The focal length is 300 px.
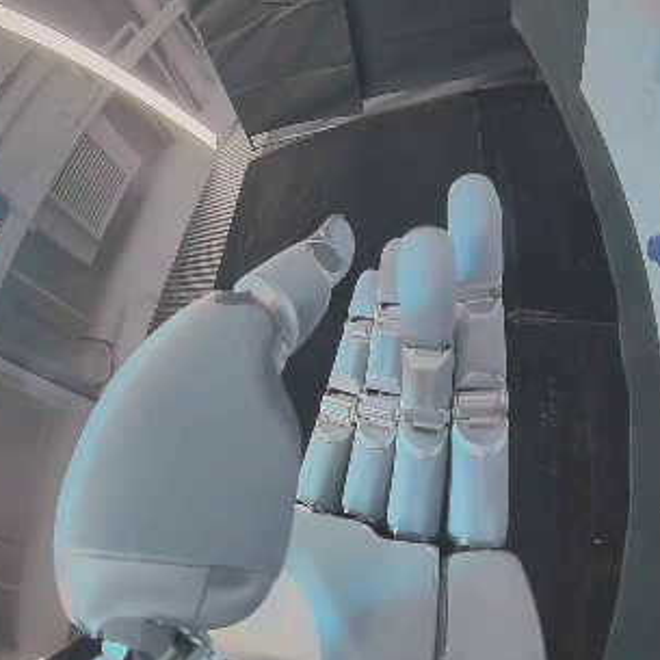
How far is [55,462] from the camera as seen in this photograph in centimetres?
118.7

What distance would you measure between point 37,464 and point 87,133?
172.1cm

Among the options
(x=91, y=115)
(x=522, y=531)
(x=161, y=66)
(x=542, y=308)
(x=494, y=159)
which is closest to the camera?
(x=522, y=531)

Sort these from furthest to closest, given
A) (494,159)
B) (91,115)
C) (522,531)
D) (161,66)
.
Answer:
(161,66) > (91,115) > (494,159) > (522,531)

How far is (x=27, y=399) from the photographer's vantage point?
109.0cm

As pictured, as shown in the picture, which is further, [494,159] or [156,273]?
[156,273]

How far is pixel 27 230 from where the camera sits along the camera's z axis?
3.482 feet

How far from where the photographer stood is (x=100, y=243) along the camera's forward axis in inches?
57.27

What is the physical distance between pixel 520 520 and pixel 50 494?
222.6 cm

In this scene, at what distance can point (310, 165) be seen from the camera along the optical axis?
129.4 cm

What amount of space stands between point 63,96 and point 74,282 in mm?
984

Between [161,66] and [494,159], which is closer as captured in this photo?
[494,159]

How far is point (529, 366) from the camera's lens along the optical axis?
71.6 cm

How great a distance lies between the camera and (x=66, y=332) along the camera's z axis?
51.09 inches

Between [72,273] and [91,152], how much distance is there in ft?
2.144

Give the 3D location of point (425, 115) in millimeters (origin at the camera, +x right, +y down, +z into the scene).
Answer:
(450, -770, 1180)

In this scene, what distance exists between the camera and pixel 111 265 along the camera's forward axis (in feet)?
4.954

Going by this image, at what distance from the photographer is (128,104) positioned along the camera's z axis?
1.532 metres

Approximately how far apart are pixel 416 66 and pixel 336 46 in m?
0.389

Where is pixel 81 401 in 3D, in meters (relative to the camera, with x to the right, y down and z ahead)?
(-1.524, 0.351, 1.359)

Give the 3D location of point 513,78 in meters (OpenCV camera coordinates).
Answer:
(0.930, -0.966, 1.110)

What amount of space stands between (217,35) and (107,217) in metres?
1.146

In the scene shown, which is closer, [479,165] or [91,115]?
[479,165]
